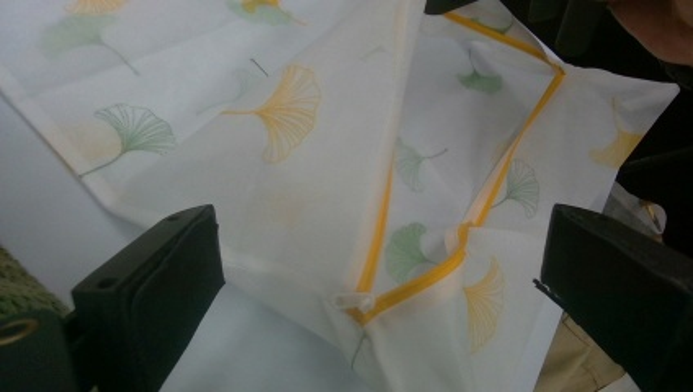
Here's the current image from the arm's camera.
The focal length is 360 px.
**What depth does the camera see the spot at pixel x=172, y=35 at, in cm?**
26.2 centimeters

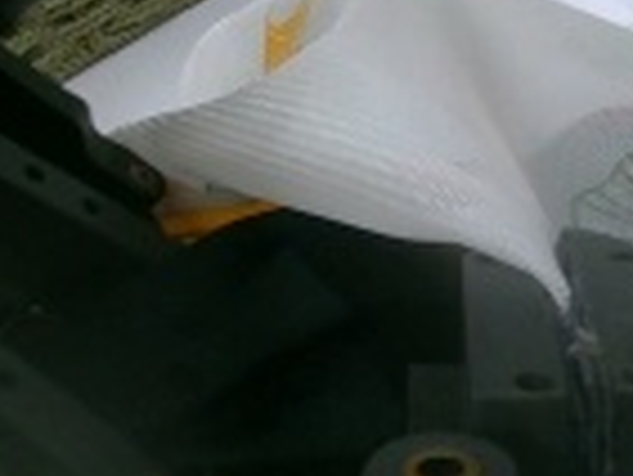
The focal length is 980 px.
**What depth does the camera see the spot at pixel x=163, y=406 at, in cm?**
12.1 centimeters

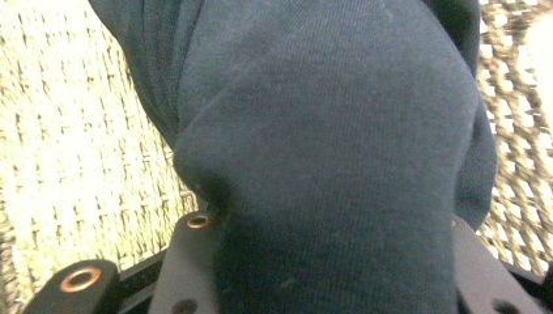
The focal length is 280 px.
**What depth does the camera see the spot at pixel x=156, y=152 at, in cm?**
14.8 centimeters

